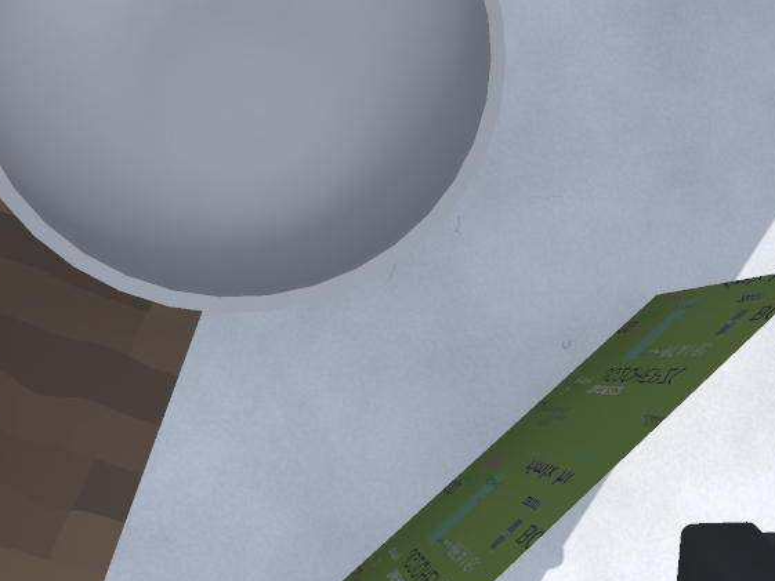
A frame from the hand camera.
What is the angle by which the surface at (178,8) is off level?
0°.

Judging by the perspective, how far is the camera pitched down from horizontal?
79°.

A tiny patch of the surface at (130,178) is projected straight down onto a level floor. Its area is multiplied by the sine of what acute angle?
65°.

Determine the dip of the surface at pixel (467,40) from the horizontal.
65°.

